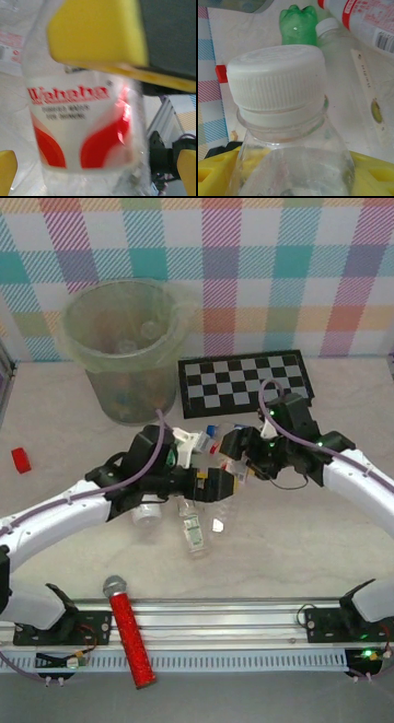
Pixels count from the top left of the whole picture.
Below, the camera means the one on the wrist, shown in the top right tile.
line length the white-capped bottle at (x=281, y=81) to the surface at (x=206, y=29) (mm)	765
the white-capped bottle at (x=281, y=81) depth (mm)	57
the surface at (x=259, y=128) camera depth (mm)	66
